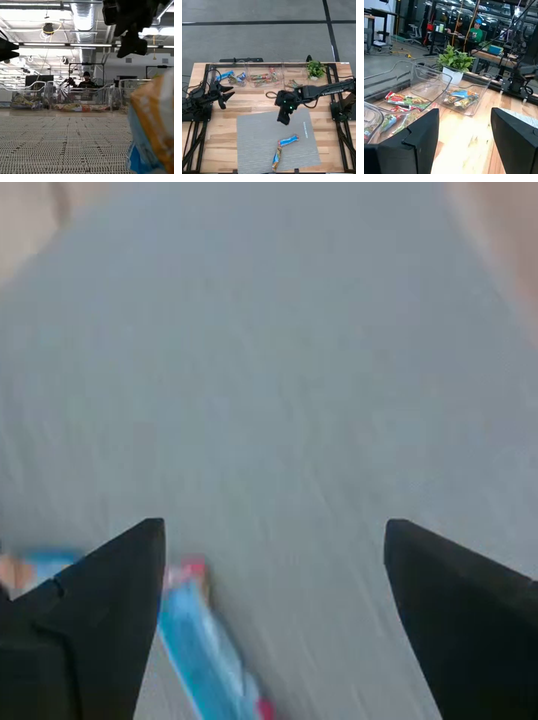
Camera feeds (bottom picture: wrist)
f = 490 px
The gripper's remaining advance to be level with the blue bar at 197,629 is 0.121 metres.
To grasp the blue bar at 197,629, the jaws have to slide left.
